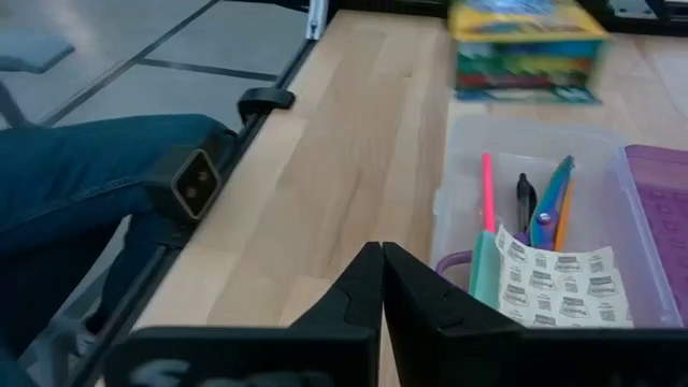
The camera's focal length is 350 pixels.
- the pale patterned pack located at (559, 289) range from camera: 0.195 m
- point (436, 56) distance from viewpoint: 0.449 m
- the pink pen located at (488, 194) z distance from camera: 0.287 m
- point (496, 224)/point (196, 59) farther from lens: point (196, 59)
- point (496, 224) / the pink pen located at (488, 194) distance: 0.028 m
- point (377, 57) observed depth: 0.450 m
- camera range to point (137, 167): 0.596 m
